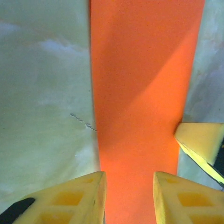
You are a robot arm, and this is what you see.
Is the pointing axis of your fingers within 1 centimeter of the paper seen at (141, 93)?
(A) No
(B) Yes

A

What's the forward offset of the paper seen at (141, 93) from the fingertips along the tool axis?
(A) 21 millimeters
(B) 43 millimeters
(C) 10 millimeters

B

